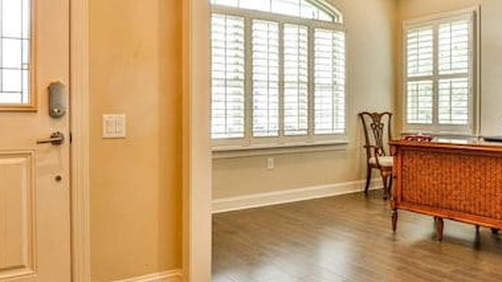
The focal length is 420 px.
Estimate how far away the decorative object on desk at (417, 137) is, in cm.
362.1
